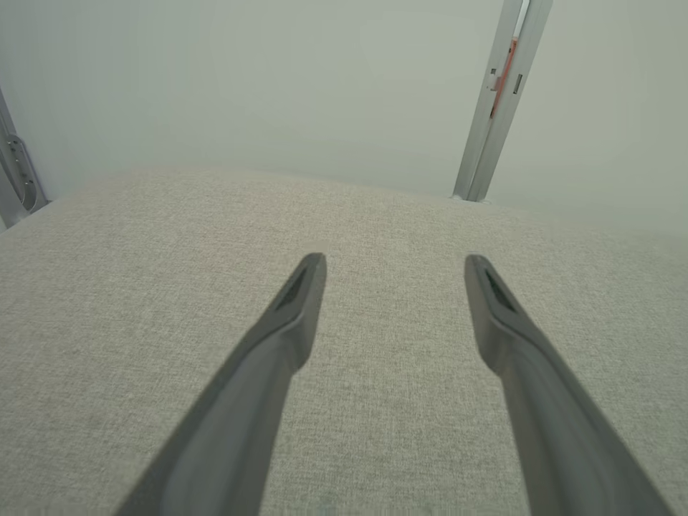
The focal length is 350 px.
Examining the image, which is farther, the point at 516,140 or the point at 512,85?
the point at 516,140

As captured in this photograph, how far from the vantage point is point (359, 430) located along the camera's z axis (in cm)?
19.5

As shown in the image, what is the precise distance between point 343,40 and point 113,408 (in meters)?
0.64

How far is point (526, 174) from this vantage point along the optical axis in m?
0.71

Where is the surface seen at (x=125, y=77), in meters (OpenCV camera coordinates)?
(-0.424, -0.354, 0.708)

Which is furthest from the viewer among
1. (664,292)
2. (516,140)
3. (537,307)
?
(516,140)

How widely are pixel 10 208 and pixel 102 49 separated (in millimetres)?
385

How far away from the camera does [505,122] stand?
653mm

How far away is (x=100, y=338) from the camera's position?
0.777 ft

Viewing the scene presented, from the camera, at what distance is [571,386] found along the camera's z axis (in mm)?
61

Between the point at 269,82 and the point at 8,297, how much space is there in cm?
55.7

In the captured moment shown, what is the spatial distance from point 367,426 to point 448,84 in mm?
631

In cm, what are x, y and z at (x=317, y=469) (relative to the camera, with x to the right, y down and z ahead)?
(-1.3, 10.7, 18.1)

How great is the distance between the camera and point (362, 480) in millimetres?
178

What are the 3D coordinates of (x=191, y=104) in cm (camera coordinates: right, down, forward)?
(-30.2, -30.8, 72.2)

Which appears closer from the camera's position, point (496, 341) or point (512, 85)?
point (496, 341)

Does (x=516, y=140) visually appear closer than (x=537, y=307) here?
No

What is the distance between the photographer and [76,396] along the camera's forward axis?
20.6cm

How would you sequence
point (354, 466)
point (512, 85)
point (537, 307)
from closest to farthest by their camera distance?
1. point (354, 466)
2. point (537, 307)
3. point (512, 85)

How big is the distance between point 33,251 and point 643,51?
90.0 cm

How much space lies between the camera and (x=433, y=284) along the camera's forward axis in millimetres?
289

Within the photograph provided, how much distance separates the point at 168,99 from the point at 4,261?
534mm

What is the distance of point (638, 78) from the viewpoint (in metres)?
0.57
